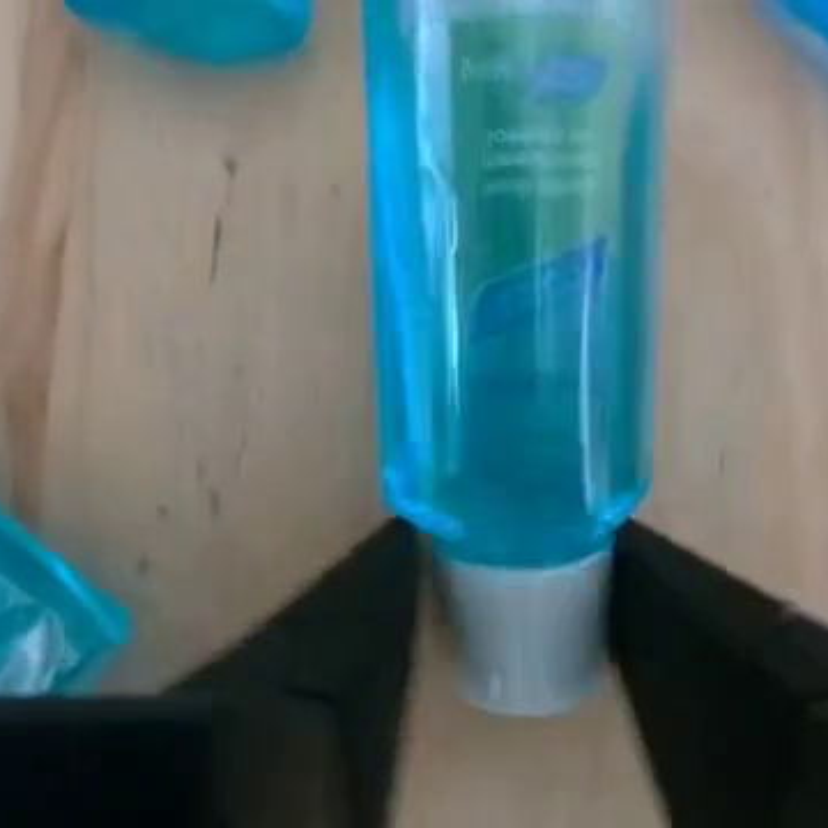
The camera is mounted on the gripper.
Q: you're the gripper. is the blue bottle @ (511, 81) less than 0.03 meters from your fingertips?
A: no
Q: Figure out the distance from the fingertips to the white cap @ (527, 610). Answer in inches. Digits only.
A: 0.7
